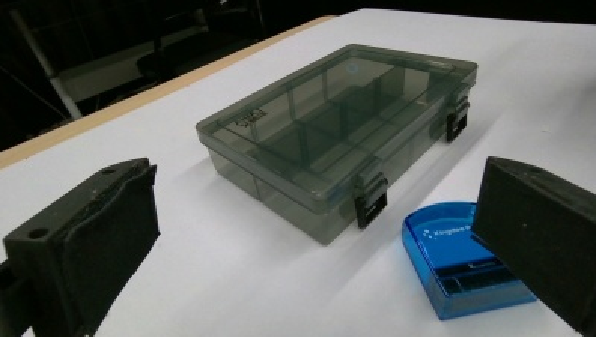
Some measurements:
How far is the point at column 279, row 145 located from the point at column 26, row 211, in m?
0.224 m
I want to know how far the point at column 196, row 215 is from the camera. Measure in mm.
240 mm
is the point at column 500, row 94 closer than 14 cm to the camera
no
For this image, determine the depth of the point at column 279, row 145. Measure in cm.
23.0 cm
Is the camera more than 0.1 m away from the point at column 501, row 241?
no
